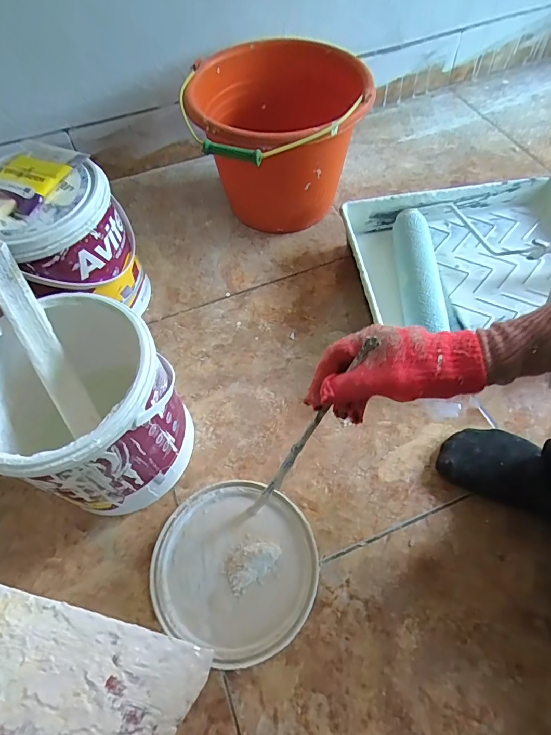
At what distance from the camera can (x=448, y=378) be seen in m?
0.33

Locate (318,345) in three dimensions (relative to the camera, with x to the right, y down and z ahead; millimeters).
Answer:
(63, -31, 603)

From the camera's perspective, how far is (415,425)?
1.751 feet

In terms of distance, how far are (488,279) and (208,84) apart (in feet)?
1.71

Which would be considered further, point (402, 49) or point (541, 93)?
point (541, 93)

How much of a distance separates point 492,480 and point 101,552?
0.45m

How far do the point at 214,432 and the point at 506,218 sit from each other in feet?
1.87

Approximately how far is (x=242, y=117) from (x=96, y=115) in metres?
0.25

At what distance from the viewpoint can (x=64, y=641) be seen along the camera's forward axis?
27.5 centimetres

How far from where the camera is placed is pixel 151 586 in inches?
17.46

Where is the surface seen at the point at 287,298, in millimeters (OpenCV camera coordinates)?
(18, -109, 648)

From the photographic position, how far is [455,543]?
46.0 cm

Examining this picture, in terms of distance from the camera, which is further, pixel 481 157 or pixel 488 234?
pixel 481 157

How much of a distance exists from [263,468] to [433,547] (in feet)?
0.69

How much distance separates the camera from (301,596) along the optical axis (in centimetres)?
43.0

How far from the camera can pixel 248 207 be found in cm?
70.2

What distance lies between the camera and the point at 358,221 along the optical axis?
67.8 centimetres

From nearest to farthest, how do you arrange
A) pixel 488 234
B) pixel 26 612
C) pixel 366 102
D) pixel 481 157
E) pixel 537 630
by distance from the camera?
pixel 26 612 → pixel 537 630 → pixel 366 102 → pixel 488 234 → pixel 481 157

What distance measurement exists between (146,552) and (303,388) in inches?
10.84

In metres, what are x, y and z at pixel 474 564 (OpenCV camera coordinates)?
(0.217, 0.215, 0.451)

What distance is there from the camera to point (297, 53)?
25.08 inches

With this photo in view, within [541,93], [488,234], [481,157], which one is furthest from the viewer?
[541,93]

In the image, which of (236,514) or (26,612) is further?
(236,514)
